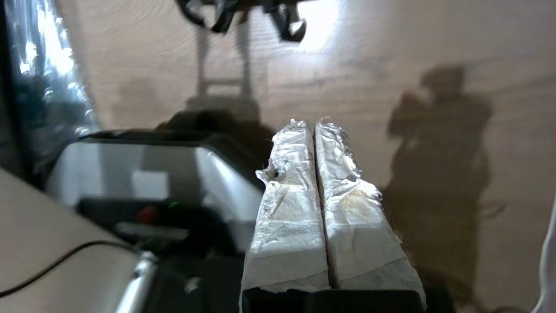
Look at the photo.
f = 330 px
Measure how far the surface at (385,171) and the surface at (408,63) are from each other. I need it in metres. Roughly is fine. 0.22 m
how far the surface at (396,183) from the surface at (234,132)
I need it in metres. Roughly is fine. 0.36 m
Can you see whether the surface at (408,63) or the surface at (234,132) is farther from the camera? the surface at (234,132)
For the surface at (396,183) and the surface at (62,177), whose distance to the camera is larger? the surface at (396,183)
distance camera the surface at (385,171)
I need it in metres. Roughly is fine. 0.68 m
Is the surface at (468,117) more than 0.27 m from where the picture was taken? yes
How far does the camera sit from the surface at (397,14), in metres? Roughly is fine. 0.58 m
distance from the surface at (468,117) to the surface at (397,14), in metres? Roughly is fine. 0.23 m
